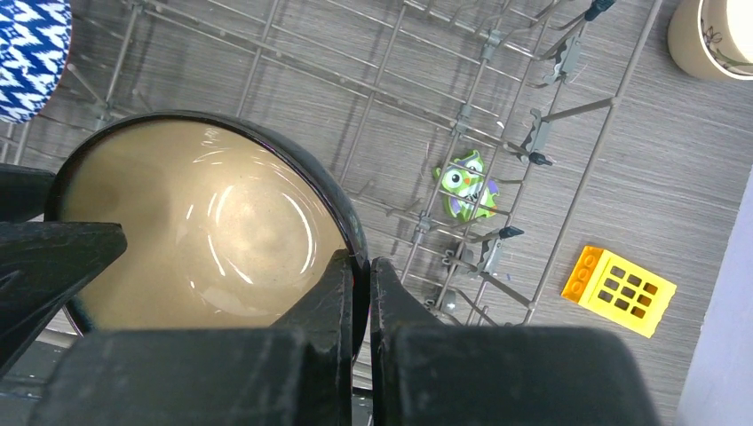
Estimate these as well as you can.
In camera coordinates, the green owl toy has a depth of 389 mm.
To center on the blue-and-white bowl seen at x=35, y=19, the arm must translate left.
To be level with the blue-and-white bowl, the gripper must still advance 184 mm.
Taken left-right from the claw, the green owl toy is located 94 mm to the right.
